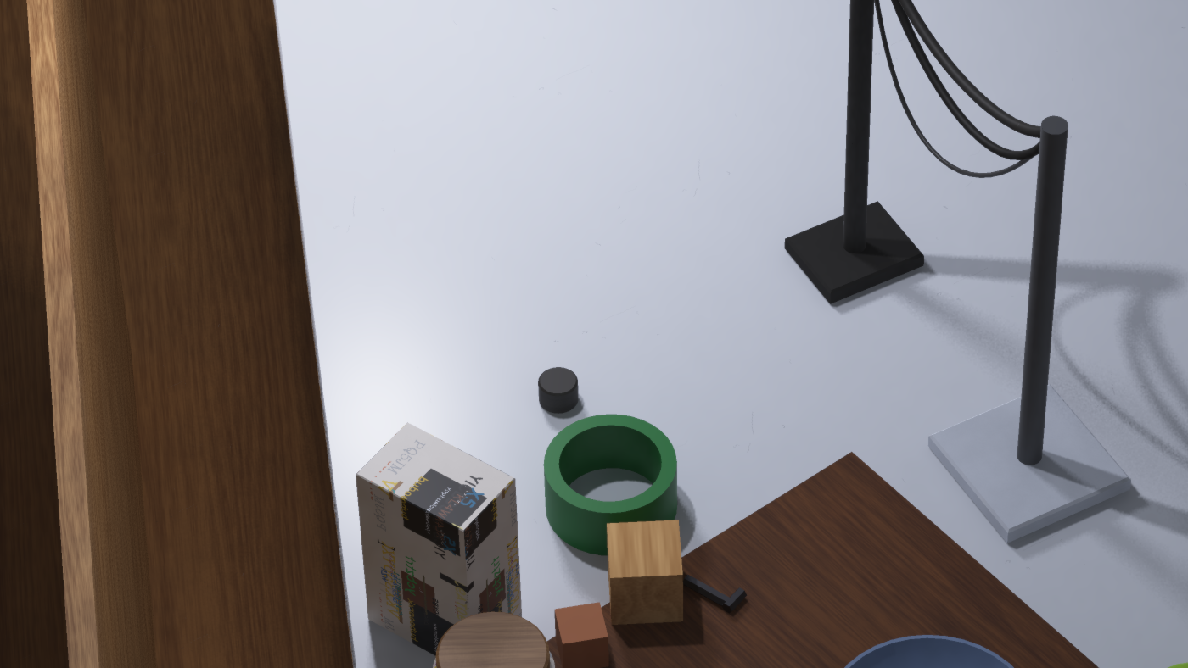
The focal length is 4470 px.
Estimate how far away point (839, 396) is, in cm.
340.7
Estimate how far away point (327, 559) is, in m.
4.38
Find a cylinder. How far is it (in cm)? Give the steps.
Location: (557, 390)
Edges: (558, 367), (558, 413)
Span in pixels = 413 − 367 = 46 px
Physical span ≈ 3.5 cm
Depth = focal length × physical span ÷ span in pixels = 4470 × 3.5 ÷ 46 = 340.1 cm
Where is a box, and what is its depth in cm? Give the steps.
Location: (435, 537)
Edges: (431, 434), (448, 628)
Span in pixels = √((448 − 431)² + (628 − 434)²) = 195 px
Physical span ≈ 14.3 cm
Depth = focal length × physical span ÷ span in pixels = 4470 × 14.3 ÷ 195 = 327.8 cm
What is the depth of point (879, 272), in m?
3.48
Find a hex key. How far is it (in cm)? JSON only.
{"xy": [715, 594], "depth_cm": 326.2}
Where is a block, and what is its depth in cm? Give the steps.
Location: (645, 572)
Edges: (642, 521), (647, 622)
Span in pixels = √((647 − 642)² + (622 − 521)²) = 101 px
Physical span ≈ 7.3 cm
Depth = focal length × physical span ÷ span in pixels = 4470 × 7.3 ÷ 101 = 323.1 cm
